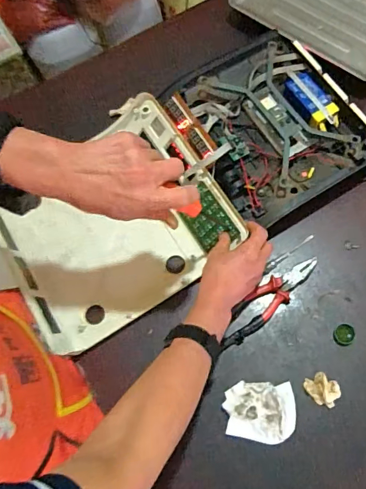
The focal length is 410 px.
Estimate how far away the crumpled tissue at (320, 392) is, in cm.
60.5
